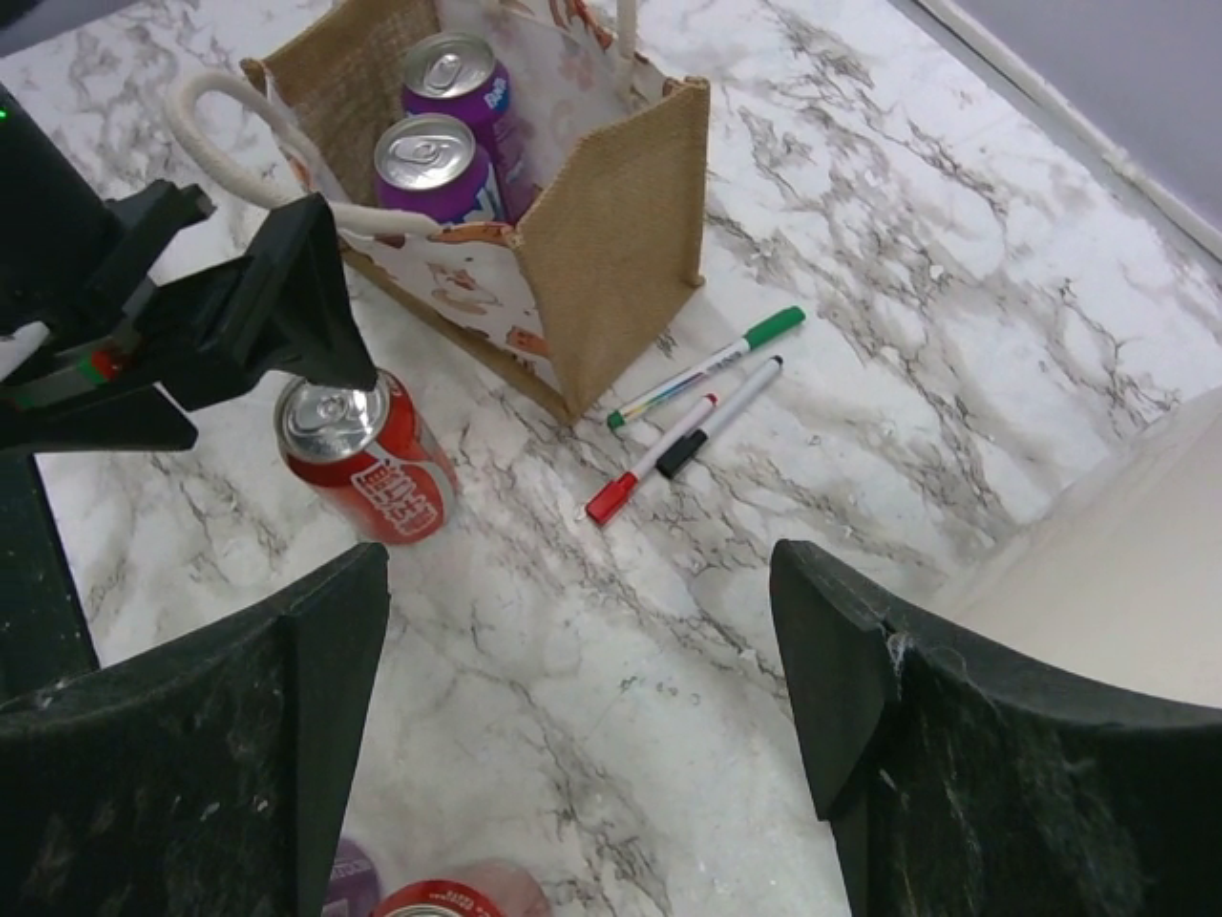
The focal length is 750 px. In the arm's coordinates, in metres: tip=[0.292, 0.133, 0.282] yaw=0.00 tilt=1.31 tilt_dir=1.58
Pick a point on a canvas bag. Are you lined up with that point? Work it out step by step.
Canvas bag: pixel (558, 297)
Going straight down, the gripper lands at: (620, 712)
Gap right in the picture ~ -0.025 m
Gap up in the picture ~ 0.187 m
Picture right, in the arm's axes = (cos(yaw), sin(yaw)) = (cos(0.00), sin(0.00)) = (1.000, 0.000)
Picture up, in the arm's axes = (-sin(yaw), cos(yaw)) = (0.000, 1.000)
Move = gap right * picture right + gap up * picture up = -0.025 * (1.000, 0.000) + 0.187 * (0.000, 1.000) = (-0.025, 0.187) m
Goal = tip + move = (0.292, 0.133) + (-0.025, 0.187) = (0.267, 0.320) m
Length of the move = sqrt((-0.025)**2 + 0.187**2) = 0.189 m
Lined up (within 0.02 m)? 0.189 >= 0.02, so no
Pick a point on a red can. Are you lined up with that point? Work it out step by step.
Red can: pixel (363, 447)
Going straight down, the gripper lands at: (620, 712)
Gap right in the picture ~ -0.109 m
Gap up in the picture ~ 0.101 m
Picture right, in the arm's axes = (cos(yaw), sin(yaw)) = (cos(0.00), sin(0.00)) = (1.000, 0.000)
Picture up, in the arm's axes = (-sin(yaw), cos(yaw)) = (0.000, 1.000)
Move = gap right * picture right + gap up * picture up = -0.109 * (1.000, 0.000) + 0.101 * (0.000, 1.000) = (-0.109, 0.101) m
Goal = tip + move = (0.292, 0.133) + (-0.109, 0.101) = (0.183, 0.234) m
Length of the move = sqrt((-0.109)**2 + 0.101**2) = 0.149 m
Lined up (within 0.02 m)? 0.149 >= 0.02, so no
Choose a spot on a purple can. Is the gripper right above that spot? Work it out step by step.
Purple can: pixel (455, 77)
Going straight down, the gripper lands at: (620, 712)
Gap right in the picture ~ -0.084 m
Gap up in the picture ~ 0.328 m
Picture right, in the arm's axes = (cos(yaw), sin(yaw)) = (cos(0.00), sin(0.00)) = (1.000, 0.000)
Picture up, in the arm's axes = (-sin(yaw), cos(yaw)) = (0.000, 1.000)
Move = gap right * picture right + gap up * picture up = -0.084 * (1.000, 0.000) + 0.328 * (0.000, 1.000) = (-0.084, 0.328) m
Goal = tip + move = (0.292, 0.133) + (-0.084, 0.328) = (0.208, 0.461) m
Length of the move = sqrt((-0.084)**2 + 0.328**2) = 0.339 m
Lined up (within 0.02 m)? 0.339 >= 0.02, so no
